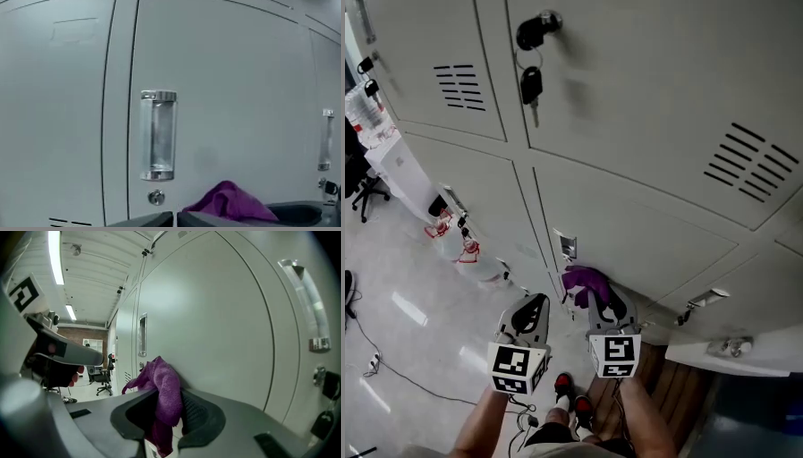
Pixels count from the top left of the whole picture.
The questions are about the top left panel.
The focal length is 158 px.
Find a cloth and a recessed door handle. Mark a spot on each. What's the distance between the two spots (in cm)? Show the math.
Cloth: at (231, 202), depth ≈ 17.5 cm
Recessed door handle: at (158, 134), depth ≈ 18.3 cm
Difference in the image plane ≈ 11.9 cm
Depth difference = 18.3 − 17.5 = 0.8 cm
Total distance = √(difference in the image plane² + depth difference²) = √(11.9² + 0.8²) = 11.9 cm
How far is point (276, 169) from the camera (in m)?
0.20
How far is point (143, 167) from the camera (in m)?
0.18
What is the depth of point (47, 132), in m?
0.17
